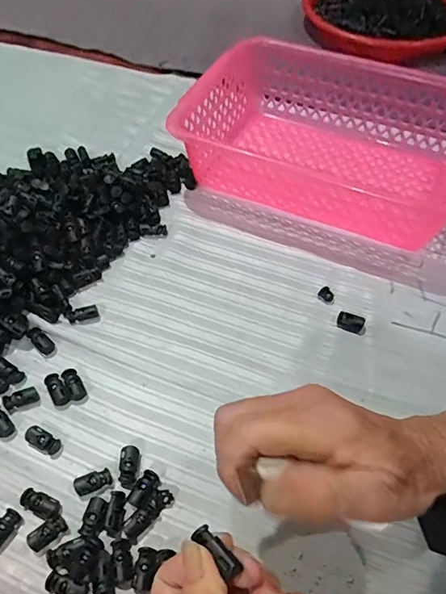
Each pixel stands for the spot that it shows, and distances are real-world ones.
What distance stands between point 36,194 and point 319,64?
1.080 feet

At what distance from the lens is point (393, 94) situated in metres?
0.509

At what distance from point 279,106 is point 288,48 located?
0.209 feet

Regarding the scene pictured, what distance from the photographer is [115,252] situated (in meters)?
0.457

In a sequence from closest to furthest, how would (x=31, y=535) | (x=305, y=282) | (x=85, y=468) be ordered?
(x=31, y=535) → (x=85, y=468) → (x=305, y=282)

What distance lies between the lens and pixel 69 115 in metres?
0.605

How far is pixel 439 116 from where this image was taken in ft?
1.630

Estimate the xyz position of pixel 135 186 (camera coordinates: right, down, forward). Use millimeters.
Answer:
(-92, -111, 498)

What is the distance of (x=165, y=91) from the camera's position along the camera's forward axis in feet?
2.102

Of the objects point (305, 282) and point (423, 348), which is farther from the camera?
point (305, 282)

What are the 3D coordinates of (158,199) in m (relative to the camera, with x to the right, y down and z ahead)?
(-0.069, -0.099, 0.506)

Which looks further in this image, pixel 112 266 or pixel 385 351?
pixel 112 266

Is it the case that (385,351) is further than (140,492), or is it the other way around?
(385,351)

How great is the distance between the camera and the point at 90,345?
0.395 meters

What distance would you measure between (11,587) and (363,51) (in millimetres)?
679

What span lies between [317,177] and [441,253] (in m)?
0.156

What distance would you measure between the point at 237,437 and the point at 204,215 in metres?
0.336

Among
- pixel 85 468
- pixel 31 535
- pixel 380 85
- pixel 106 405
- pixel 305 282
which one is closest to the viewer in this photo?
pixel 31 535

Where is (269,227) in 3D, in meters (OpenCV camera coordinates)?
(0.047, -0.066, 0.487)

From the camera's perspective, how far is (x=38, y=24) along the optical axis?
76.3 centimetres

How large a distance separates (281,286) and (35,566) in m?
0.303

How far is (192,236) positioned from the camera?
1.577 ft

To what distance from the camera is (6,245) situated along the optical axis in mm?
418
